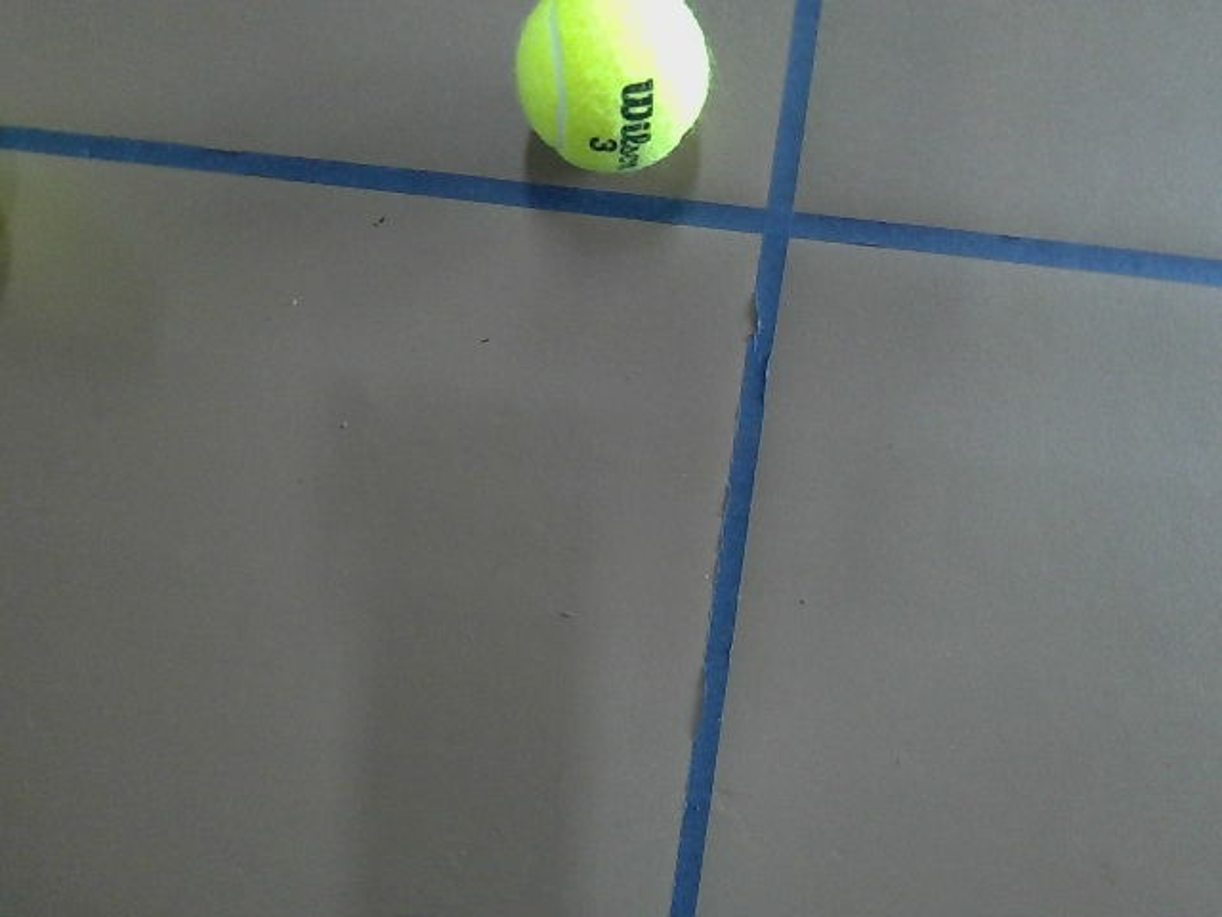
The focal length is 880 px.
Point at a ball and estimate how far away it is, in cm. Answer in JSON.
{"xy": [613, 71], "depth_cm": 28.8}
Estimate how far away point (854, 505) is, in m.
0.348
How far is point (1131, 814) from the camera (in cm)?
34.2
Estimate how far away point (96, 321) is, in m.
0.371
